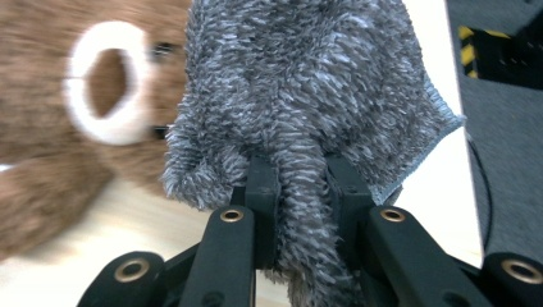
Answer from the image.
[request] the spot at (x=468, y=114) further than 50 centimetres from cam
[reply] Yes.
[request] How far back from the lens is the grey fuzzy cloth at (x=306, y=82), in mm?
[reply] Around 89 millimetres.
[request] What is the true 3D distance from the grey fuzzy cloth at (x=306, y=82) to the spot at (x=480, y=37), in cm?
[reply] Looks like 154.1 centimetres.
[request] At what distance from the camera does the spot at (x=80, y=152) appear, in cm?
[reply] 19.6 centimetres or so.
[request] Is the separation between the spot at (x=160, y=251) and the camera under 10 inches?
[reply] Yes.
